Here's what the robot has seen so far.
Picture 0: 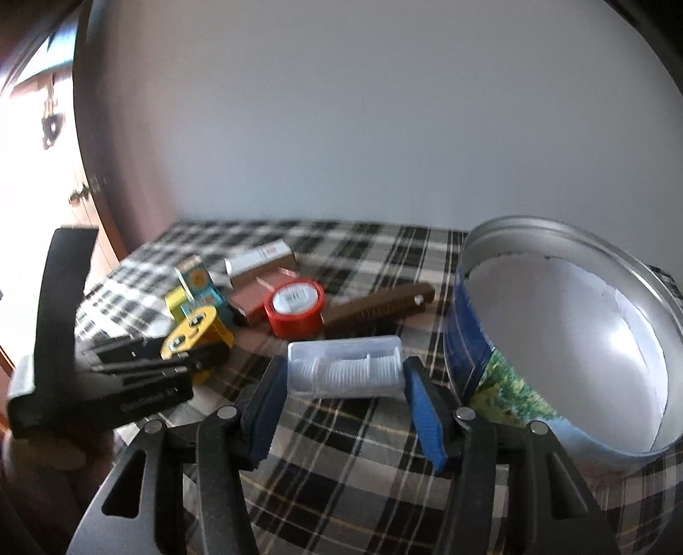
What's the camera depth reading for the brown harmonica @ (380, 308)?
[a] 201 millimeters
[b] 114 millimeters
[a] 201 millimeters

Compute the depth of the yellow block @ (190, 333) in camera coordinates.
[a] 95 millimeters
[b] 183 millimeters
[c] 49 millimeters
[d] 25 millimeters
[b] 183 millimeters

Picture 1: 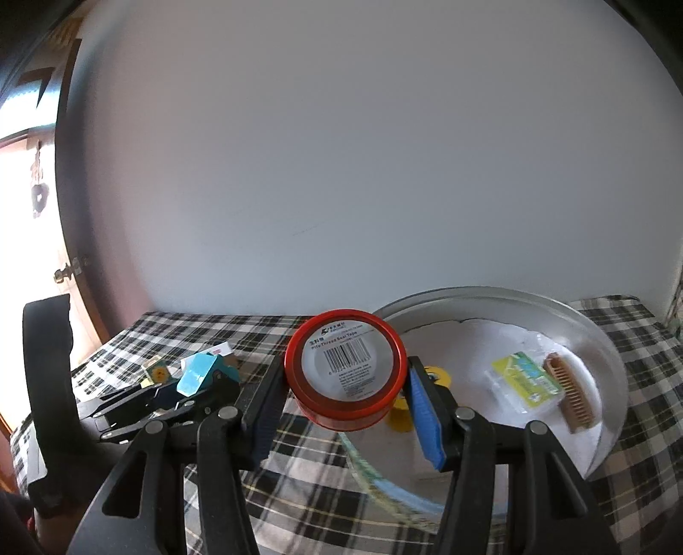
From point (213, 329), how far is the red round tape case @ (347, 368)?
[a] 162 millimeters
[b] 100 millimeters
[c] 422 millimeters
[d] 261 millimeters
[c] 422 millimeters

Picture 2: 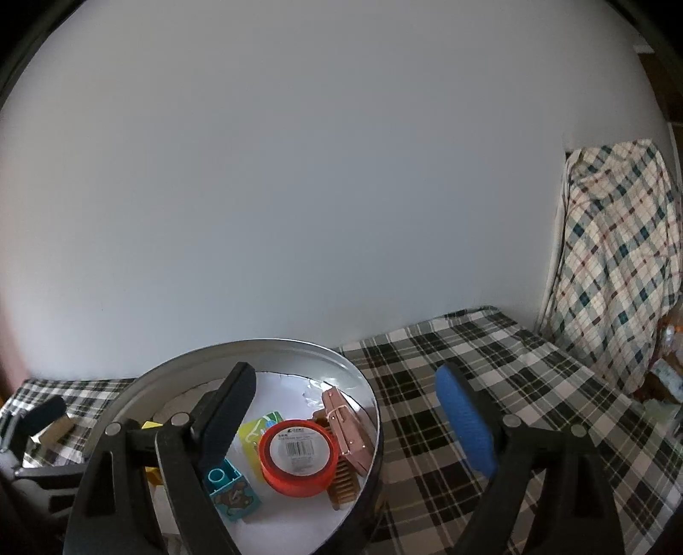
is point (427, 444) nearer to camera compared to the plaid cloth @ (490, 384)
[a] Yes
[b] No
[a] Yes

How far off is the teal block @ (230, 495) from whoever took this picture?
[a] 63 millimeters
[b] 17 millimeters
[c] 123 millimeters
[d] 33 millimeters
[c] 123 millimeters

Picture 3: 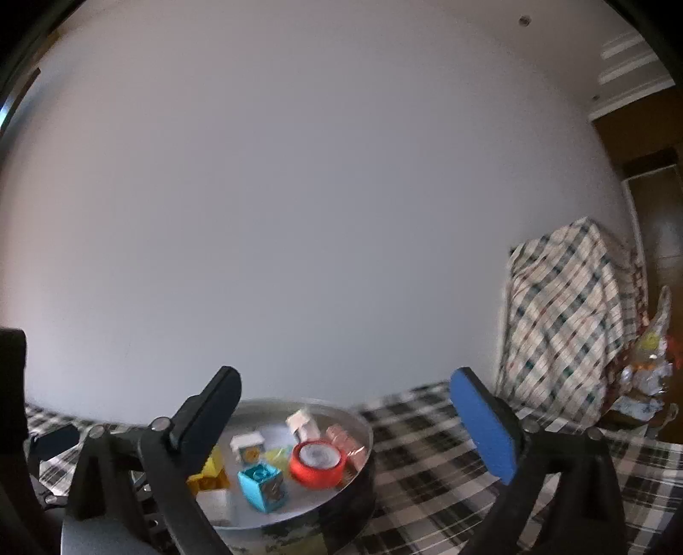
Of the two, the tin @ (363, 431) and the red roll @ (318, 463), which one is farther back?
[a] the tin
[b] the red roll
[a] the tin

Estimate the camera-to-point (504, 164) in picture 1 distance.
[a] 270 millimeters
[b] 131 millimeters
[a] 270 millimeters

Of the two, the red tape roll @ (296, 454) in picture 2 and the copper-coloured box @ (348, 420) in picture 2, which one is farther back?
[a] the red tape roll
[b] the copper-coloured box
[b] the copper-coloured box

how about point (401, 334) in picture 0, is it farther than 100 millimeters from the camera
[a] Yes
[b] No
[a] Yes

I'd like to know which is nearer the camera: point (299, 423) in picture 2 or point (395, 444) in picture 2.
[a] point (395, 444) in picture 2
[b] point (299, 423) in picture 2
[b] point (299, 423) in picture 2

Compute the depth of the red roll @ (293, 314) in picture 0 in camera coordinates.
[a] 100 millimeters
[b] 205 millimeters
[b] 205 millimeters

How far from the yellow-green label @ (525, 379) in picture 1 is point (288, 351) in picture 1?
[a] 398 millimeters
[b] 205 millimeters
[b] 205 millimeters

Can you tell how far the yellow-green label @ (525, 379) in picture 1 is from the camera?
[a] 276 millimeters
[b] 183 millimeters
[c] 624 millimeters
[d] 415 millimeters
[b] 183 millimeters

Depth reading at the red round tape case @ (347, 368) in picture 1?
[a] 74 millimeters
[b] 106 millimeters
[b] 106 millimeters

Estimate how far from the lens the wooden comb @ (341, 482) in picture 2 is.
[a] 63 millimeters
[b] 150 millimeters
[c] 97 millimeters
[b] 150 millimeters

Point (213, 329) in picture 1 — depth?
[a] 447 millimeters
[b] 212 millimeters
[a] 447 millimeters

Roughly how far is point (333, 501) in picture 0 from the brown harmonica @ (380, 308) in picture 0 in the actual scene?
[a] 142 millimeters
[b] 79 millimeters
[a] 142 millimeters

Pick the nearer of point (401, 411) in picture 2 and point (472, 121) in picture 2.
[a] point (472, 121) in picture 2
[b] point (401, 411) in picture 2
[b] point (401, 411) in picture 2

